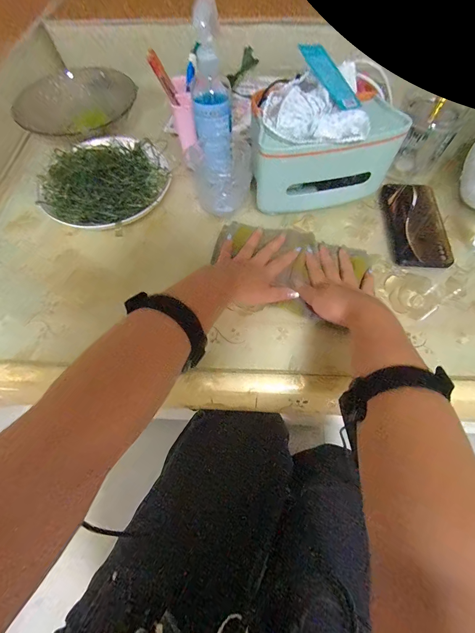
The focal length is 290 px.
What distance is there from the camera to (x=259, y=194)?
0.41 m

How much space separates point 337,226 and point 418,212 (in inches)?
4.95

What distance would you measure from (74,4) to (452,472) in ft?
6.10

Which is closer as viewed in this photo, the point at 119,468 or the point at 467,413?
the point at 467,413

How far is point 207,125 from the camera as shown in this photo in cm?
40.5

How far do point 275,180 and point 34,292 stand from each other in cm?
37.0

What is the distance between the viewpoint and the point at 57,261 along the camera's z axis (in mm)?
428

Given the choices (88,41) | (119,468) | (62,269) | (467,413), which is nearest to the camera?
(467,413)

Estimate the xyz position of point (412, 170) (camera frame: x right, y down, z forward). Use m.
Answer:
(0.291, -0.243, 0.476)

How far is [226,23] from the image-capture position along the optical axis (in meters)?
0.92

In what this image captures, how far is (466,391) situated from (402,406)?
8.31 inches

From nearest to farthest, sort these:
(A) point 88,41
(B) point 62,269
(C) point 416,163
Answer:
(B) point 62,269, (C) point 416,163, (A) point 88,41

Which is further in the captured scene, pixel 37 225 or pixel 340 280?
pixel 37 225

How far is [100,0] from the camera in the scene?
4.027ft

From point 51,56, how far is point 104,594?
1.46m

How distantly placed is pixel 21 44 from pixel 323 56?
1110mm

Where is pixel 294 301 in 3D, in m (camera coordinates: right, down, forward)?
(0.074, -0.019, 0.369)

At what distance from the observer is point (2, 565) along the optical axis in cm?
15.9

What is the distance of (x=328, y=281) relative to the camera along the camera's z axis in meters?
0.37

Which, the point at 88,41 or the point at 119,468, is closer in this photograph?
the point at 119,468

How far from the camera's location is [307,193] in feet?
1.34

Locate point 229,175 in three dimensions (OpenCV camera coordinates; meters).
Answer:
(-0.013, -0.222, 0.448)

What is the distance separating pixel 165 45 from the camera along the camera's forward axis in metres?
1.02
